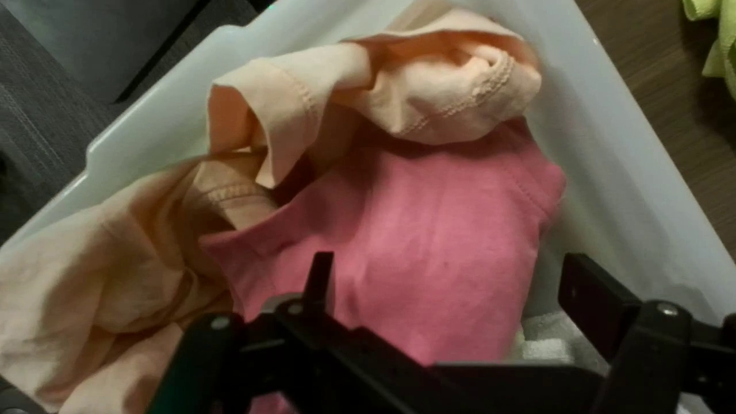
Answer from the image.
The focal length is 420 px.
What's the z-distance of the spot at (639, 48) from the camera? Looks like 449 millimetres.
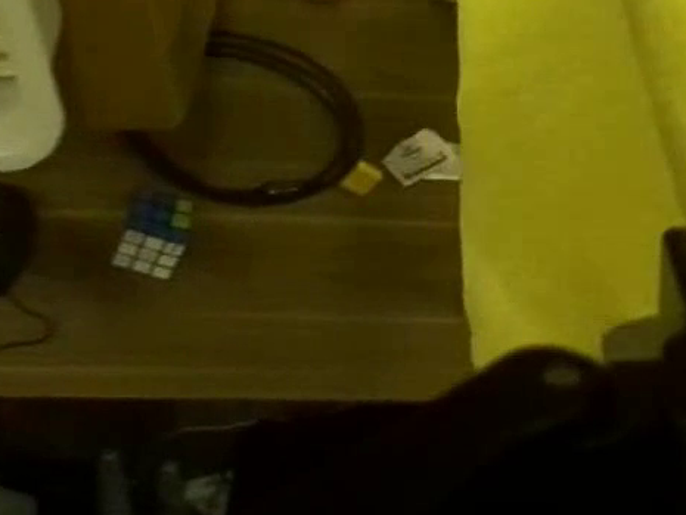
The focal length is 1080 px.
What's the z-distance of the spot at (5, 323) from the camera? Looks like 1296 millimetres.
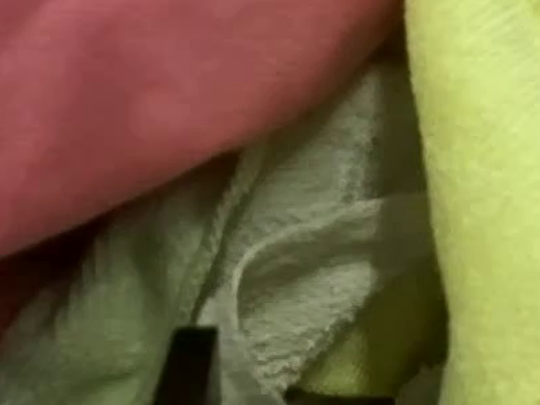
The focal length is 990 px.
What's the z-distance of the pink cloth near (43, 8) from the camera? Looks like 151 millimetres.
